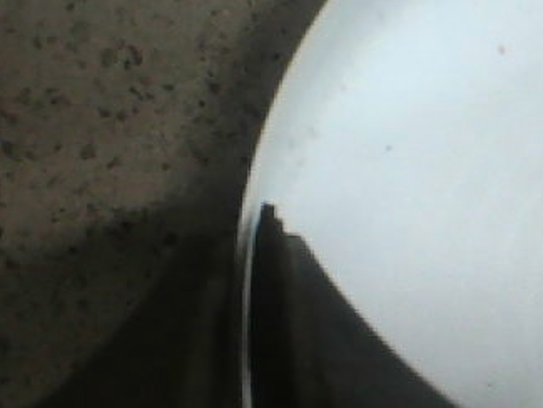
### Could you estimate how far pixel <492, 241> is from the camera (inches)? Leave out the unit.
6.4

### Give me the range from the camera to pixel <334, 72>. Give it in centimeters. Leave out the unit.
15.4

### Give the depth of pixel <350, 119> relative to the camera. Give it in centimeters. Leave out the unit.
15.4

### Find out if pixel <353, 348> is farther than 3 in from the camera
Yes

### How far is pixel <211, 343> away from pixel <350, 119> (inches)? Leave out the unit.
2.9

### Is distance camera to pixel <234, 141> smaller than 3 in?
No

